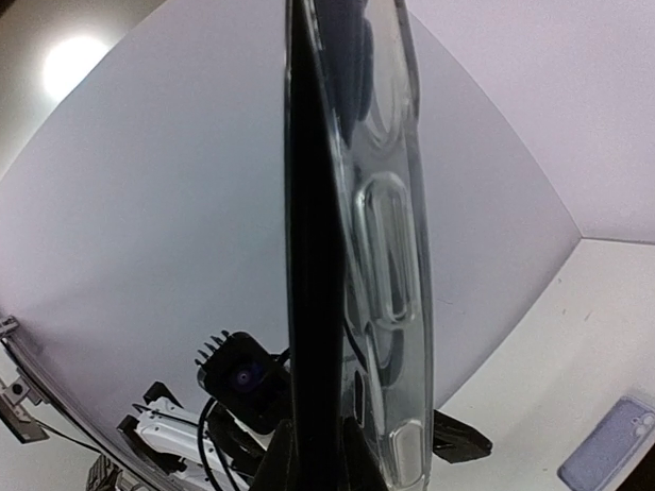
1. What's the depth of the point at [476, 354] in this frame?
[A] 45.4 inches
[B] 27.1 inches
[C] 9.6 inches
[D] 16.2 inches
B
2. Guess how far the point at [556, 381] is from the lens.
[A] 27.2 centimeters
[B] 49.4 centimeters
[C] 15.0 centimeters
B
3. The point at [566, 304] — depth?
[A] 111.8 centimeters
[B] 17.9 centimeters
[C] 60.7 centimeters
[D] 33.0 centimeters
C
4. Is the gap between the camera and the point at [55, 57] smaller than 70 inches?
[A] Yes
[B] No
A
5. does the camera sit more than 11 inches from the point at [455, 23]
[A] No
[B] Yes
B
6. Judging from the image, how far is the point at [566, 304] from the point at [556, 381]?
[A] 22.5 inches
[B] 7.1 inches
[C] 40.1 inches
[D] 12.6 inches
B
